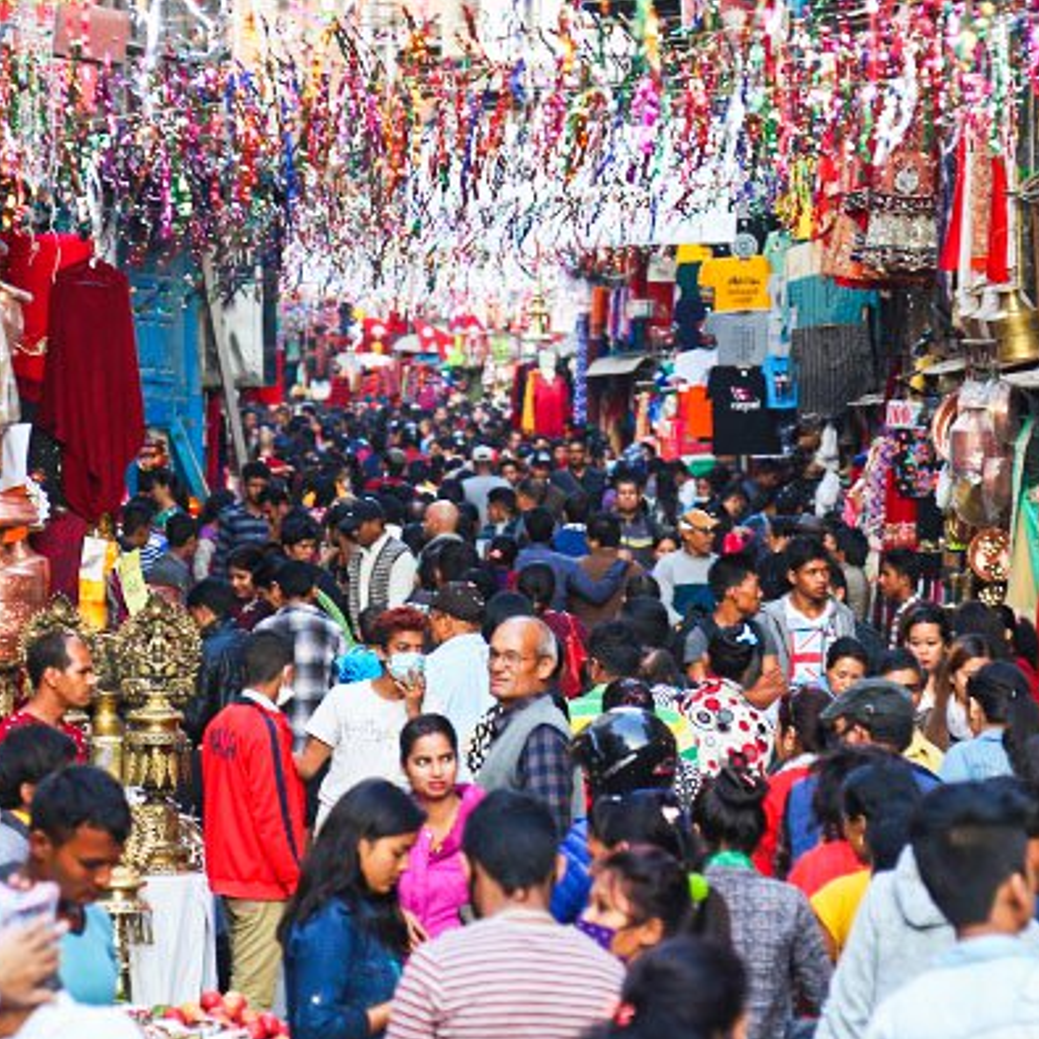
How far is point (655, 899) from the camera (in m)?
6.469
